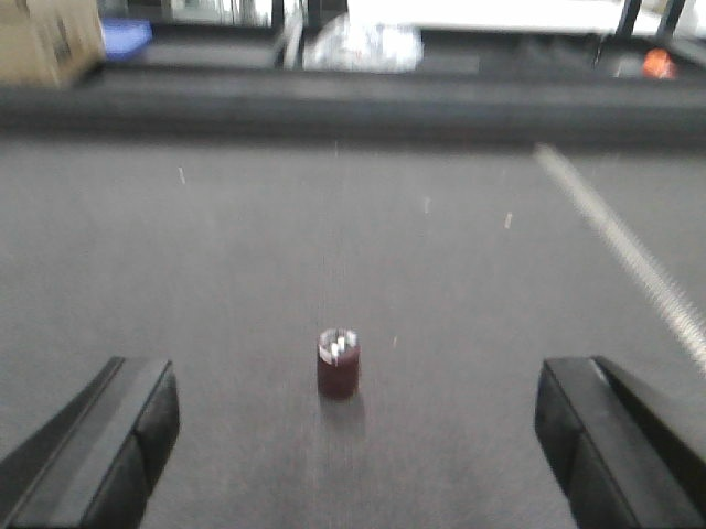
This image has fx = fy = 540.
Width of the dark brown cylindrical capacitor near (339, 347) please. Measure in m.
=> 0.029
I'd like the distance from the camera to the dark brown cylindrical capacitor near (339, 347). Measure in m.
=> 0.394
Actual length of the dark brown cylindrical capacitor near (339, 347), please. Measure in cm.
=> 5.1
